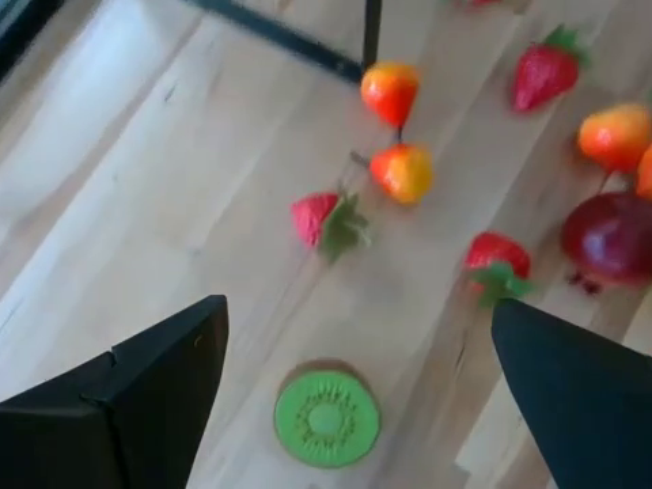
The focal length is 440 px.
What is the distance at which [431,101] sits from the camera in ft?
0.897

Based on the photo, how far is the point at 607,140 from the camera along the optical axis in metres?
0.237

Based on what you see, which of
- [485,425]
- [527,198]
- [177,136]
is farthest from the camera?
[177,136]

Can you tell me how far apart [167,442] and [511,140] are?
0.254 meters

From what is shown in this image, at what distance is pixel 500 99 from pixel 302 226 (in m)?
0.148

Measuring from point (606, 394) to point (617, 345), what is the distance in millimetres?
13

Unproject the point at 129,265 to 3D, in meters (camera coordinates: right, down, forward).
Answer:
(-0.118, 0.013, 0.261)

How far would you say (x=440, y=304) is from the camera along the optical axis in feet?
0.807

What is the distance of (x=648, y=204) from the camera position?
212mm

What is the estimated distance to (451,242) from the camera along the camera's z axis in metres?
0.253

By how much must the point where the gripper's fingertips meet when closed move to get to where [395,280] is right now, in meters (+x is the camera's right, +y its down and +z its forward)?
(0.031, 0.000, 0.141)

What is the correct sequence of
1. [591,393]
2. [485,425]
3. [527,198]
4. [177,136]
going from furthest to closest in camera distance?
[177,136]
[527,198]
[485,425]
[591,393]

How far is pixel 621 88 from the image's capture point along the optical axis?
0.880 feet

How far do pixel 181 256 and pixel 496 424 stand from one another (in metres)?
0.199

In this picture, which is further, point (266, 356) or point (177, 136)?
point (177, 136)

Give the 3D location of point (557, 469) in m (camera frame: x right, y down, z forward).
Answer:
(0.044, 0.043, 0.083)

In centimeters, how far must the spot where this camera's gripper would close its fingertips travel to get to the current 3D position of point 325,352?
14.0

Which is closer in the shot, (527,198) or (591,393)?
(591,393)

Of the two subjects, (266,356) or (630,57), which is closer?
(266,356)

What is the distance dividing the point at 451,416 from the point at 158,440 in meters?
0.195

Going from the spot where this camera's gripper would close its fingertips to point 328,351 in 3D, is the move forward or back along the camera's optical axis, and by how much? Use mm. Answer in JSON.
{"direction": "forward", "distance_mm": 134}

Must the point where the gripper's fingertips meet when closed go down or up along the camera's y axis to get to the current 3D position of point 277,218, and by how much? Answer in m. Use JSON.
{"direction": "up", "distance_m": 0.036}

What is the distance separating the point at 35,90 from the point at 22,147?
1.63 inches

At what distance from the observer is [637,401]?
0.064m

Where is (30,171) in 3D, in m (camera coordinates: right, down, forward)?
(-0.190, -0.047, 0.279)

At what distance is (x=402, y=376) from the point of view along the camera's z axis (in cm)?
23.9

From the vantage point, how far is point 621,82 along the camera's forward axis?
0.883ft
